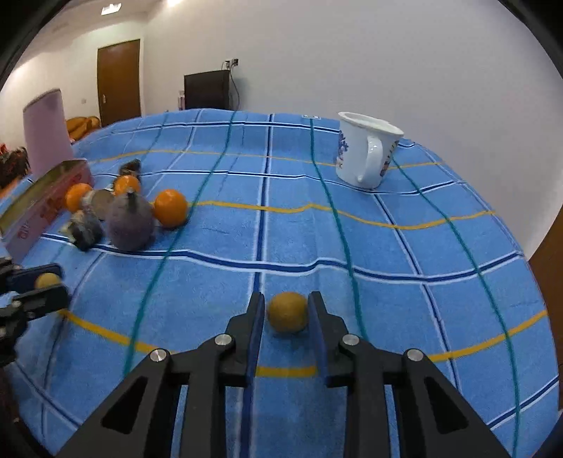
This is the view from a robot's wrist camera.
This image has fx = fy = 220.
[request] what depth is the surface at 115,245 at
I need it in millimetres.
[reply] 145 mm.
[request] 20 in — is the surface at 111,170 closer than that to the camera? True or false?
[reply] True.
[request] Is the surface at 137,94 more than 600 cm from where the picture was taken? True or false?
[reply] False.
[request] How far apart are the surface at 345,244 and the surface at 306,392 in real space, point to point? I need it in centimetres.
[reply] 12.5 cm.
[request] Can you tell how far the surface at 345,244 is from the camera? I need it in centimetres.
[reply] 18.5 cm.
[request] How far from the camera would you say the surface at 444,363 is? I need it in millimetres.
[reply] 110 mm.
